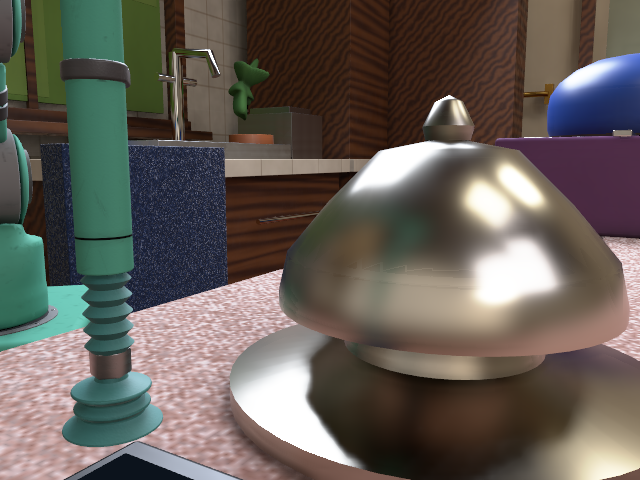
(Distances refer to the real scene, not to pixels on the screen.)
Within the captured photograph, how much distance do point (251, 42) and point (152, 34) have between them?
0.53 meters

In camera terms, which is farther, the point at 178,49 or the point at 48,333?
the point at 178,49

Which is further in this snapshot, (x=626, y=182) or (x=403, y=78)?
(x=403, y=78)

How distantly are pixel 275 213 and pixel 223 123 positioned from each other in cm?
106.0

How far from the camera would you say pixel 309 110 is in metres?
2.62

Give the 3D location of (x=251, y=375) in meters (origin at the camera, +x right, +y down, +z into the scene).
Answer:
(-0.040, 0.079, 0.328)

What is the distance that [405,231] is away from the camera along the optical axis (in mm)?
267

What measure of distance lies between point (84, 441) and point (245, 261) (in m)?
1.86

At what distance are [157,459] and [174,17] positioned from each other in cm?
265.8

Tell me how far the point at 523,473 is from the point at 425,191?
13.2 cm

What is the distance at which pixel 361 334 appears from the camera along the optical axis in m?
0.26

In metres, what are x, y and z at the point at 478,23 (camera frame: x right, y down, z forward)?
(0.762, -1.041, 2.691)

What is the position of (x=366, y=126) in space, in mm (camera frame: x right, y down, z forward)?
(231, -565, 2784)

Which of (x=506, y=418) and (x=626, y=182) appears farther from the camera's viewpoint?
(x=626, y=182)

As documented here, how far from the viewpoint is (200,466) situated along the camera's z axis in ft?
0.80

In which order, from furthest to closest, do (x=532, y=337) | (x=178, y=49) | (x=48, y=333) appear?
(x=178, y=49) > (x=48, y=333) > (x=532, y=337)

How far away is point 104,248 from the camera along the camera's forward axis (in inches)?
6.99

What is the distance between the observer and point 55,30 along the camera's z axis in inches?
83.76

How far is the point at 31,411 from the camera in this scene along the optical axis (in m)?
0.31

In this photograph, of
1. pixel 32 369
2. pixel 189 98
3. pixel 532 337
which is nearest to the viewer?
pixel 532 337

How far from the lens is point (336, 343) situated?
348mm

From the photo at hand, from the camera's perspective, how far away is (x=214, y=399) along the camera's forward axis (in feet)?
1.08

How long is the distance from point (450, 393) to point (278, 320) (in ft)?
0.78
